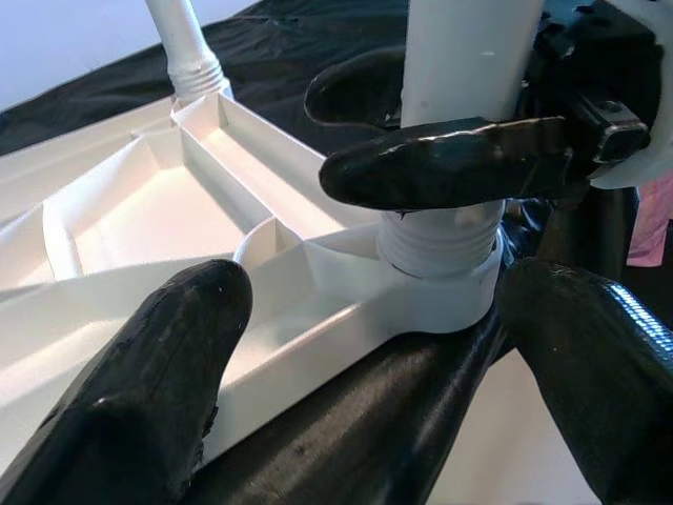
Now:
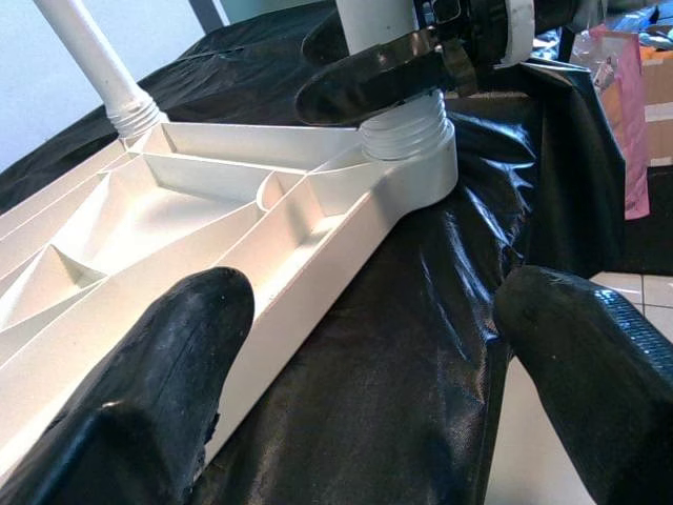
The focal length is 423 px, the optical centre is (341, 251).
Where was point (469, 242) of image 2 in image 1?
hidden
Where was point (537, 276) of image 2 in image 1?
on the gripper
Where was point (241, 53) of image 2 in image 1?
[295, 23]
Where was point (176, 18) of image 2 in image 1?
out of view
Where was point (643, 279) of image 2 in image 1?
hidden
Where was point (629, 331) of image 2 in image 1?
on the gripper
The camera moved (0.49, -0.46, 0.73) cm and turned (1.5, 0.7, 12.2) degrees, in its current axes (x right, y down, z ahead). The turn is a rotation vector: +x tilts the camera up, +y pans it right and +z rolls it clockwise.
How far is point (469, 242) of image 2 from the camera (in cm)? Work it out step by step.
Same point in image 1: hidden, so can't triangulate
Depth ≈ 21.9 cm
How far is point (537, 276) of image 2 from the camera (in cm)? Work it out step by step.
Same point in image 1: it moves with the camera, so can't triangulate
Depth ≈ 8.8 cm
